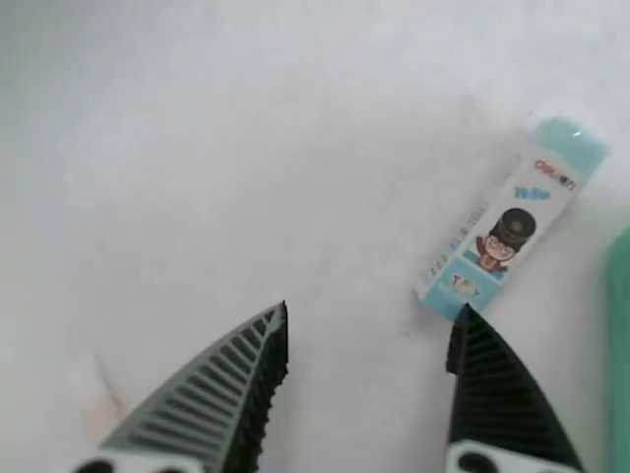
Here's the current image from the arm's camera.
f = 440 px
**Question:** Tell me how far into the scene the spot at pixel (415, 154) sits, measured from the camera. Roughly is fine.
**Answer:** Around 6 inches.

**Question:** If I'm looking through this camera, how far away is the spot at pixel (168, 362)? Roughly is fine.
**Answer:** Around 7 inches.

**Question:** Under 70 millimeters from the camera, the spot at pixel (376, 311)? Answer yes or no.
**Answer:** No.

